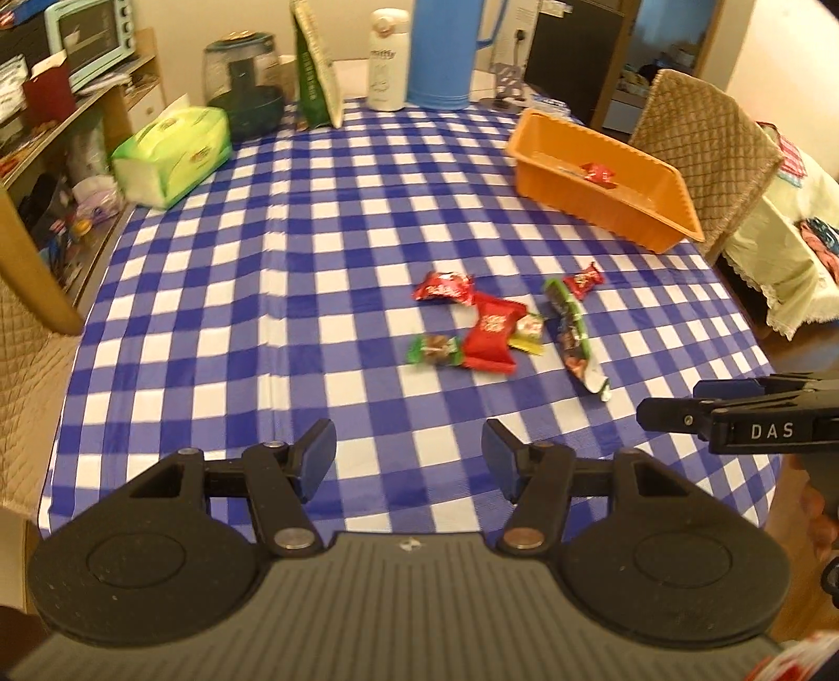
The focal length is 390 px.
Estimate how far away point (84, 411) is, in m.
0.241
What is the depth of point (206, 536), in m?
0.055
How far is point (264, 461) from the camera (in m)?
0.087
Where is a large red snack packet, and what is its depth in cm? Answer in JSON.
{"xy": [485, 346], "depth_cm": 29.9}
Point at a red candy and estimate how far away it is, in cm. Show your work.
Position in the image: (441, 284)
Endpoints: (420, 284), (474, 290)
Span in the image = sqrt((474 - 420)^2 + (290 - 284)^2) = 54 px
Real span: about 4.7 cm
Depth = focal length * real span / span in the image = 390 * 4.7 / 54 = 33.9 cm
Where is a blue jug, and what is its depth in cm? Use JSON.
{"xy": [444, 31], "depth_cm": 51.6}
